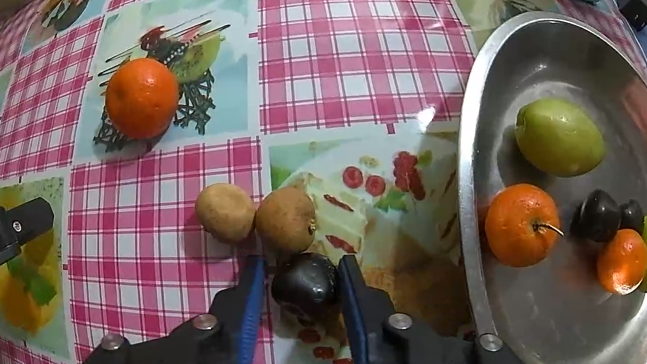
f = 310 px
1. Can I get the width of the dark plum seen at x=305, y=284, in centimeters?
About 2.5 cm across.
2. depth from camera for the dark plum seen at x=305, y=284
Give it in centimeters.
Roughly 10.8 cm from the viewpoint.
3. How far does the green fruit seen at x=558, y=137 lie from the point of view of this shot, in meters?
The green fruit seen at x=558, y=137 sits about 0.098 m away.
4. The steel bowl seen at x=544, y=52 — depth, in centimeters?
12.5 cm from the camera.
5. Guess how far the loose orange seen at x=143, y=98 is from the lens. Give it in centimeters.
About 12.1 cm.
